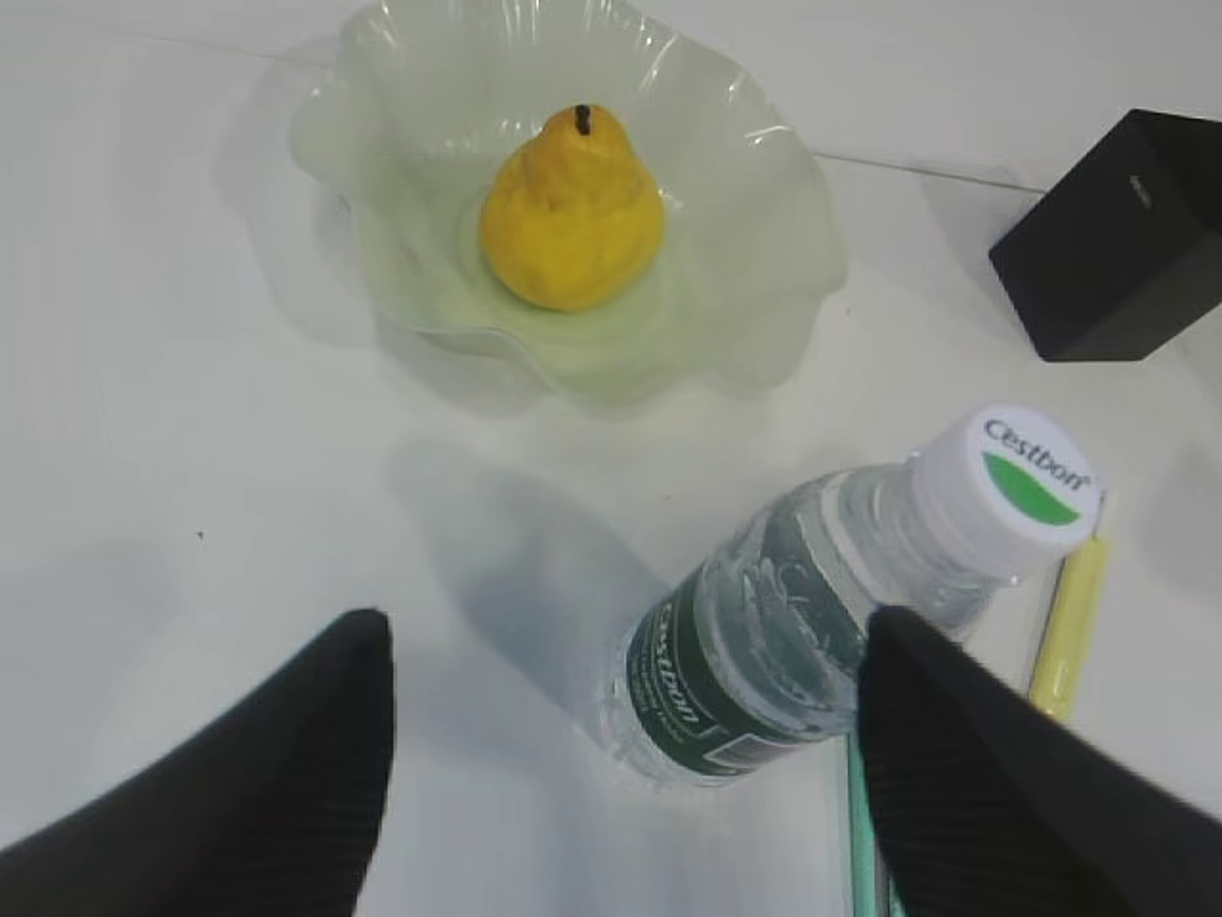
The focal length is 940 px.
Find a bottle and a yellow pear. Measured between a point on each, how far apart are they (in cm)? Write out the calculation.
Bottle: at (736, 673), depth: about 23.9 cm
Yellow pear: at (575, 214), depth: about 34.7 cm
Gap in the image plane: about 14.8 cm
Depth gap = 34.7 - 23.9 = 10.8 cm
Total distance = sqrt(gap in the image plane^2 + depth gap^2) = sqrt(14.8^2 + 10.8^2) = 18.3 cm
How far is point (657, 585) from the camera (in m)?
0.348
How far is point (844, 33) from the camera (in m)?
0.579
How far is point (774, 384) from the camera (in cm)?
35.1
